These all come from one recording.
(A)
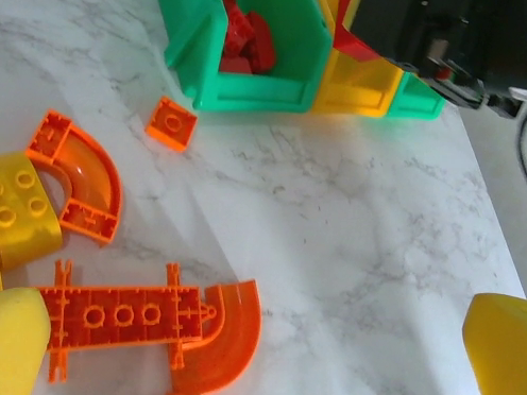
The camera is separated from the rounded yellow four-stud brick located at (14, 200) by 8 inches.
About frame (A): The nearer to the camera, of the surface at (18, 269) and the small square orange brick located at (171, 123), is the surface at (18, 269).
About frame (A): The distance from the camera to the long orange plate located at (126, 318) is 9 inches.
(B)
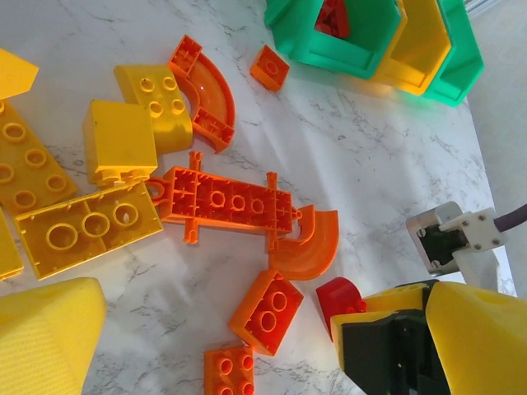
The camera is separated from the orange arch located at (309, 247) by 10 inches.
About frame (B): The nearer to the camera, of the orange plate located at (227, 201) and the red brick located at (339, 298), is the orange plate.
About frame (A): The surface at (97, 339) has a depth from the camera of 9 inches.
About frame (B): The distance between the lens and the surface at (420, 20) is 17 inches.
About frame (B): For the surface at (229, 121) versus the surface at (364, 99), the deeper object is the surface at (364, 99).
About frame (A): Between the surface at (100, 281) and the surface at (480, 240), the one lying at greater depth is the surface at (480, 240).
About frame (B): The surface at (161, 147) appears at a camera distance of 8 inches.
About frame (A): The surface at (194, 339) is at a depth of 10 inches.
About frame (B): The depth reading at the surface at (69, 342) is 3 inches.
